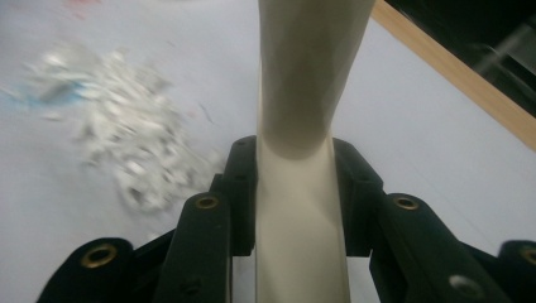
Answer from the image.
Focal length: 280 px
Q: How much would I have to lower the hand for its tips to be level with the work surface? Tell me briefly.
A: I'd estimate 10.7 cm.
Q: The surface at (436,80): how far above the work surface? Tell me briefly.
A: Its height is 0.0 cm.
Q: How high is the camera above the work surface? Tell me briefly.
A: It's 20.4 cm up.
